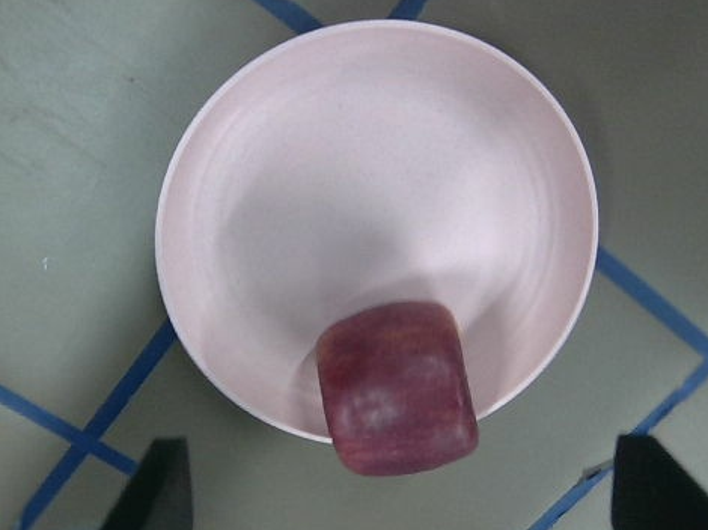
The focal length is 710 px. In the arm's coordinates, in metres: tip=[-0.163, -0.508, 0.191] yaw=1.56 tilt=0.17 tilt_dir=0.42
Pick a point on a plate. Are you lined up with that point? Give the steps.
Plate: at (381, 161)
Where the gripper would land: (351, 222)
Gap right in the image ≈ 0.015 m
Gap up in the image ≈ 0.028 m
Image right, in the arm's axes = (cos(yaw), sin(yaw)) = (cos(1.56), sin(1.56)) = (0.011, 1.000)
Image up, in the arm's axes = (-sin(yaw), cos(yaw)) = (-1.000, 0.011)
Move = gap right × image right + gap up × image up = 0.015 × (0.011, 1.000) + 0.028 × (-1.000, 0.011) = (-0.028, 0.015) m
Target = tip + move = (-0.163, -0.508) + (-0.028, 0.015) = (-0.191, -0.493) m
Length of the move = √((-0.028)² + 0.015²) = 0.032 m
Lined up (within 0.02 m)? 0.032 ≥ 0.02, so no
